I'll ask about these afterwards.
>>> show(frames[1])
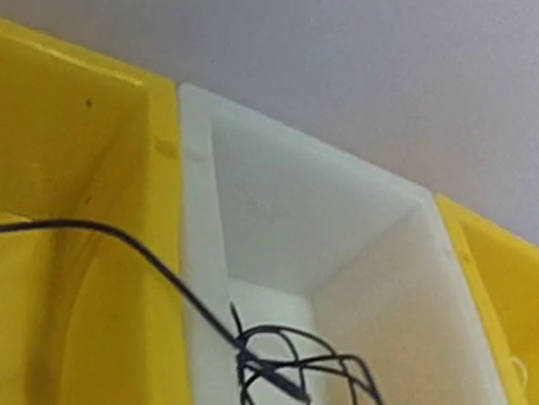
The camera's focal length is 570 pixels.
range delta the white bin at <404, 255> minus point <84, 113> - 5.8 cm.
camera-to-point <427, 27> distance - 22.1 cm.
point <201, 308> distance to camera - 12.6 cm.
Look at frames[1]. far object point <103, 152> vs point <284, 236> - Point <284, 236>.
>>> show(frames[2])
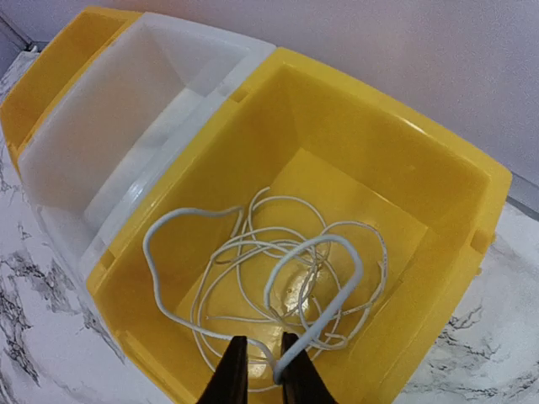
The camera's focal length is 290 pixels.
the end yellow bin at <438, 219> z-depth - 13.8 cm.
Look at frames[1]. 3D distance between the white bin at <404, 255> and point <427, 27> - 9.3 cm.
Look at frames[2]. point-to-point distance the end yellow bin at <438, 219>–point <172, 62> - 21.1 cm.
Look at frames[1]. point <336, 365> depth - 23.6 cm.
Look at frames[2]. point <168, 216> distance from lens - 11.8 cm.
